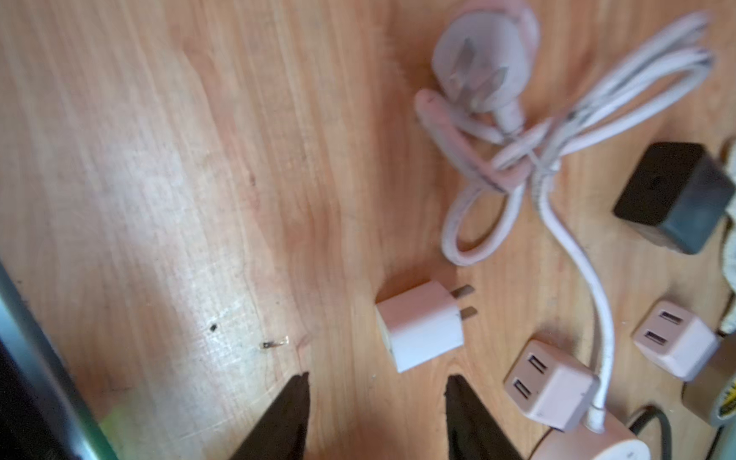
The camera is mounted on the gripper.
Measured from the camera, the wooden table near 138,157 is 10.2 cm away.
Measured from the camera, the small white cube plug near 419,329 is 12.8 cm away.
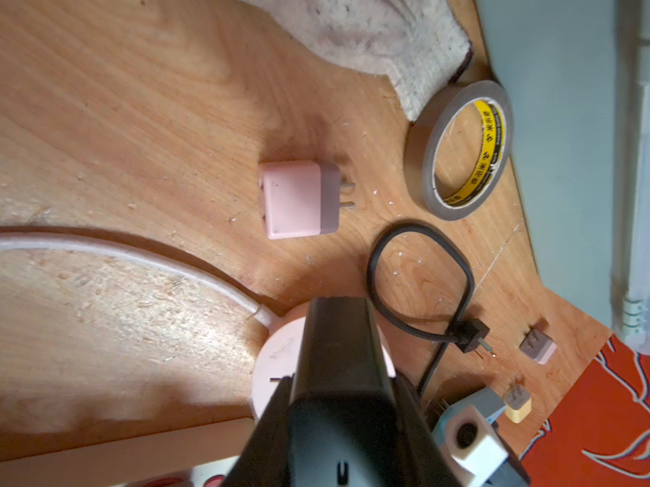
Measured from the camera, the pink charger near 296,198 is 15.7 cm away.
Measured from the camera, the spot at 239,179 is 16.6 cm away.
